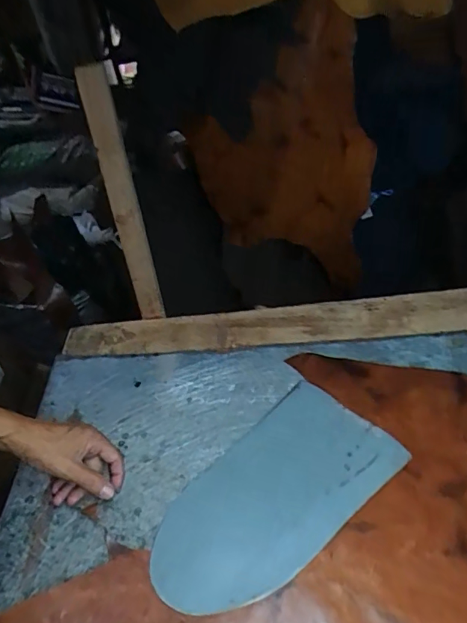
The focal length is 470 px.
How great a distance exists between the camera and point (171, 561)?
493 millimetres

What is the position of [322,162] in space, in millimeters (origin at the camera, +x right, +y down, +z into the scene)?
(246, -410, 1288)

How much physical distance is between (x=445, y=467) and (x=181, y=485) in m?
0.310

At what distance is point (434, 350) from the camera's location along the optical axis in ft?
2.215

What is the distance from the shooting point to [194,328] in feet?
2.487

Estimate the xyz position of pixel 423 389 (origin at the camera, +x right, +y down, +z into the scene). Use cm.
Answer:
(25.1, 10.3, 61.8)

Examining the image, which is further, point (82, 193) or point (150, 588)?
point (82, 193)

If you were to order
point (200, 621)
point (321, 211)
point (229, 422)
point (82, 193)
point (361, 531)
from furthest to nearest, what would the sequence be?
point (82, 193) → point (321, 211) → point (229, 422) → point (361, 531) → point (200, 621)

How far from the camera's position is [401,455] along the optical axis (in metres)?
0.557

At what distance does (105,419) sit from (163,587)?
0.233m

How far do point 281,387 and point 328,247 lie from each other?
885 mm

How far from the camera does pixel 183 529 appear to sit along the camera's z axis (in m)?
0.519

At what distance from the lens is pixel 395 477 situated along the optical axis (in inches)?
21.33

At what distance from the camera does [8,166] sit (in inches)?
58.81

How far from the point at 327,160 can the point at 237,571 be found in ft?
3.527

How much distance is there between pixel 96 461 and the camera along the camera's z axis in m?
0.565

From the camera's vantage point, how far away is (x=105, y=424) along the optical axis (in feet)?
2.053

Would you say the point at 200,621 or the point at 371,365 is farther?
the point at 371,365

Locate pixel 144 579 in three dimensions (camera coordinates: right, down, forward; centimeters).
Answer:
(-9.1, 27.4, 47.9)

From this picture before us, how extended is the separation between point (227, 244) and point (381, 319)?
0.941 metres

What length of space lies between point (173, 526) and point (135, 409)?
175 millimetres

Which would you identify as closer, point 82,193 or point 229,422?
point 229,422

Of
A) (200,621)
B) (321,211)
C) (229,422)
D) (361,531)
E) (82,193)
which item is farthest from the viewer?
(82,193)
